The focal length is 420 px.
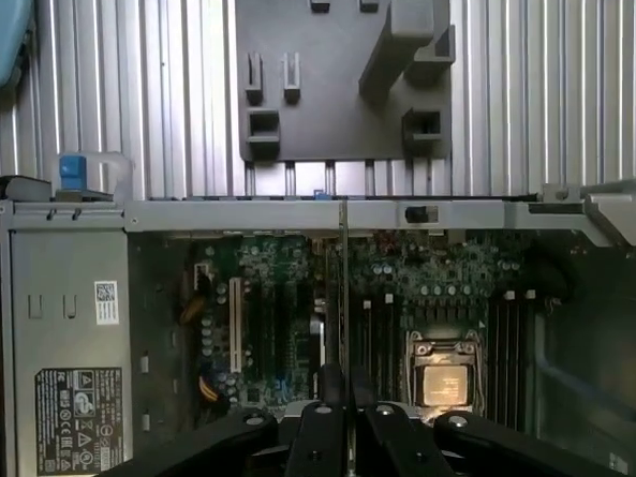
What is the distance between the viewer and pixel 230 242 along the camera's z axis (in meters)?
0.39

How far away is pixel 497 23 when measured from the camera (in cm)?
42.9

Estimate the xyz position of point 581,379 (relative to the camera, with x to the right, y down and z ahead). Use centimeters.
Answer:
(21.8, 11.7, 34.6)

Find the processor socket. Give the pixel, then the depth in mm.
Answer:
(442, 377), 400 mm

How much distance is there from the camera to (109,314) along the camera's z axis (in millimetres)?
244

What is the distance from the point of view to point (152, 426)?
0.28 m

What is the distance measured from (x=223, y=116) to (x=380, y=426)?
0.36 m

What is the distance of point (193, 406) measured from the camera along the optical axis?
0.38 meters

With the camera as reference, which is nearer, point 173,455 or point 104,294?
point 173,455

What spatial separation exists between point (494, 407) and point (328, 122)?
32.2 centimetres

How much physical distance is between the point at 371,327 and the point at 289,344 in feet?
0.26

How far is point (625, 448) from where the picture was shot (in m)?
0.30

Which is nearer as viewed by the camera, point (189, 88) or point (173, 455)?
point (173, 455)

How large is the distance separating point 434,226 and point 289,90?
0.21 meters

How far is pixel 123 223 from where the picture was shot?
239mm

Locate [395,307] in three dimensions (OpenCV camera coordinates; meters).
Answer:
(0.073, 0.065, 0.399)

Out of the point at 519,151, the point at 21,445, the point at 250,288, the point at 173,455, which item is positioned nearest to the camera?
the point at 173,455

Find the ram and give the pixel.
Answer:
(342,309)

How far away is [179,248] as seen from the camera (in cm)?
35.5
